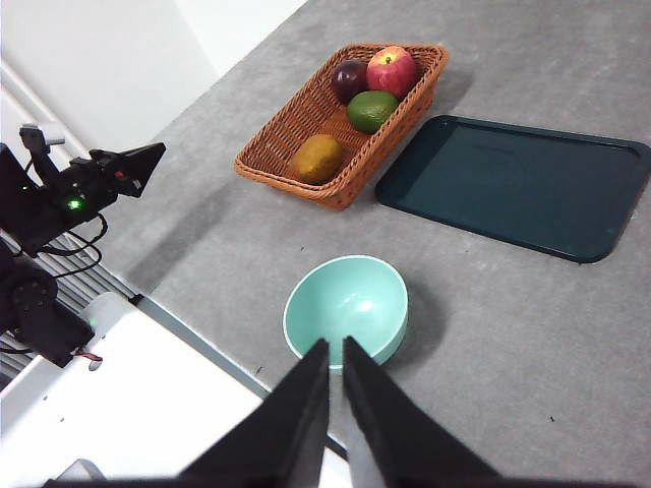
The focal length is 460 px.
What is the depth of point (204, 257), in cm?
61.4
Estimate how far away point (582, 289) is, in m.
0.41
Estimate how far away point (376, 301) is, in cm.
46.6
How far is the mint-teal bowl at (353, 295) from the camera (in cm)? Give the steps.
Actual span ~ 11.9 cm
Edges: (282, 325), (407, 301)
Apparent span = sqrt((407 - 282)**2 + (325 - 301)**2) = 127 px
Depth = focal length * actual span / apparent span = 460 * 11.9 / 127 = 43.1 cm
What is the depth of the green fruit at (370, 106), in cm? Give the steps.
Actual span ~ 6.2 cm
Edges: (354, 127), (384, 90)
Apparent span = sqrt((384 - 354)**2 + (127 - 90)**2) = 48 px
Depth = focal length * actual span / apparent span = 460 * 6.2 / 48 = 59.4 cm
